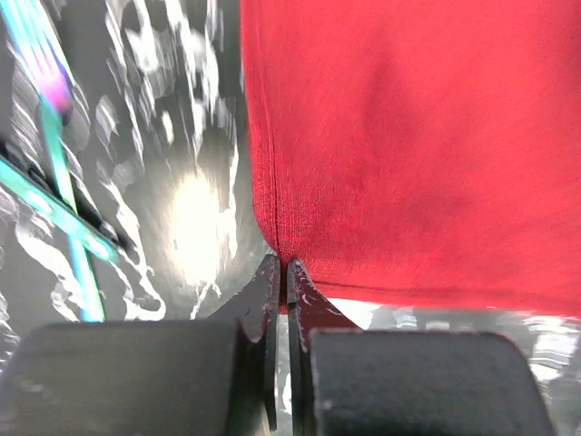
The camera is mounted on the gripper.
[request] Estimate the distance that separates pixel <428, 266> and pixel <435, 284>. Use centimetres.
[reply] 1.2cm.
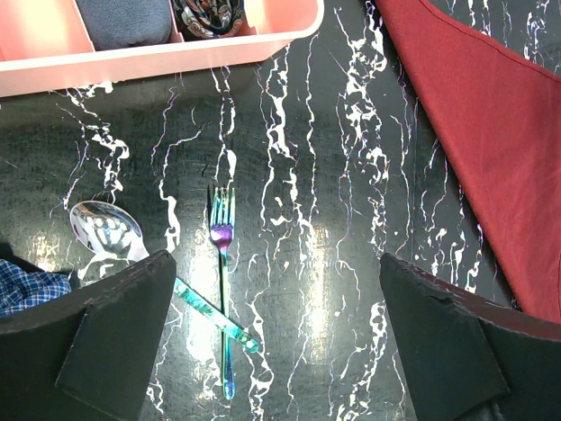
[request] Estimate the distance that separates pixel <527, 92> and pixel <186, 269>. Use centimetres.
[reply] 57.0cm.
